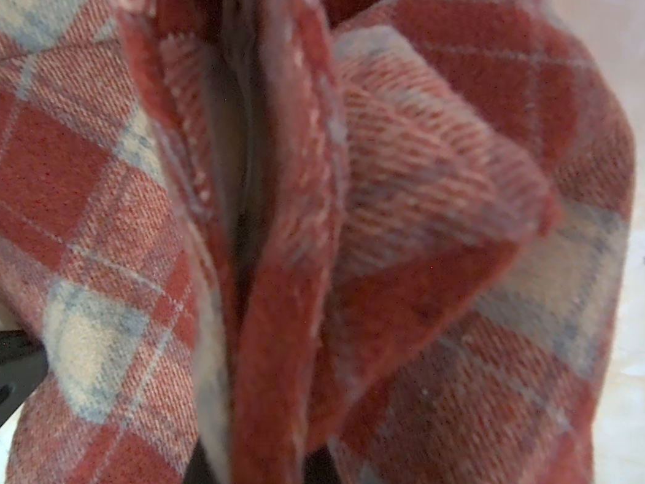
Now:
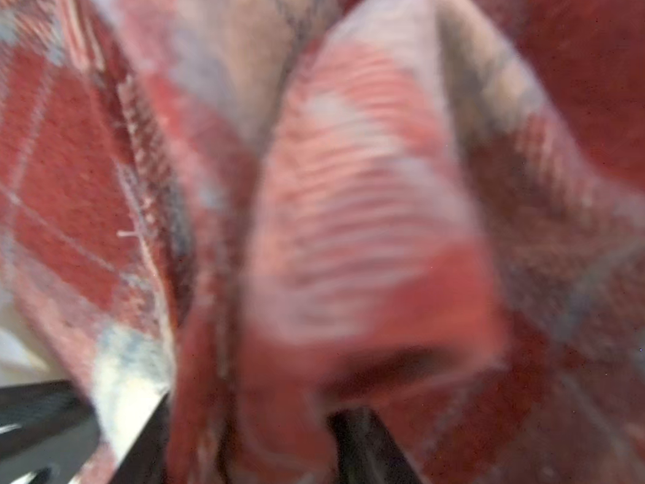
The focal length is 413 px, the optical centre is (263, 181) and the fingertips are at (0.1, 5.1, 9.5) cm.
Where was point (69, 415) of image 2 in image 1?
[25, 349]
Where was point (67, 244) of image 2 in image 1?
[27, 224]
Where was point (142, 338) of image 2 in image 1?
[81, 289]
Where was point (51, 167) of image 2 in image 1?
[17, 170]
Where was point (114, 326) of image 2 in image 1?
[61, 281]
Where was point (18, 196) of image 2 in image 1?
out of view
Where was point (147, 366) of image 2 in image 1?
[84, 309]
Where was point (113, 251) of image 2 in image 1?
[62, 229]
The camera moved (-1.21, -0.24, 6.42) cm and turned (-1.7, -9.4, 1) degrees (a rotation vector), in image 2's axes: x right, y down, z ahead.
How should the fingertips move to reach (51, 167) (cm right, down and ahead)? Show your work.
Match in image 1: (17, 170)
Lens distortion: small
With the camera's turn undone = (17, 170) rotated by (1.7, 9.4, -1) degrees = (101, 162)
Parallax in x = 101 - 51 = 50 px
Pixels from centre = 101 - 263 = -162 px
Depth = (focal length · move right - pixels from centre · move ahead) / parallax = (413 · (-1.21) - (-162) · 6.42) / 50 = (-499.73 - (-1040.04)) / 50 = 540.31 / 50 = 10.8 cm
Right of the camera = (x - centre x) · depth / focal length = (51 - 263) · 10.8 / 413 = -5.5 cm
Down from the camera = (y - centre y) · depth / focal length = (167 - 181) · 10.8 / 413 = -0.4 cm
Offset = (right, down, depth) - fingertips = (-5.5, -0.4, 10.8) - (0.1, 5.1, 9.5) = (-5.6, -5.5, 1.3) cm
Is that point where the fingertips would close? no
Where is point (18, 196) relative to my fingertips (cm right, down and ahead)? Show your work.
Match in image 1: out of view, so can't triangulate
Estimated depth ≈ 12.1 cm
Right of the camera = (x - centre x) · depth / focal length = (18 - 263) · 12.1 / 413 = -7.2 cm
Down from the camera = (y - centre y) · depth / focal length = (196 - 181) · 12.1 / 413 = 0.4 cm
Offset = (right, down, depth) - fingertips = (-7.2, 0.4, 12.1) - (0.1, 5.1, 9.5) = (-7.3, -4.7, 2.6) cm
Is that point where the fingertips would close? no
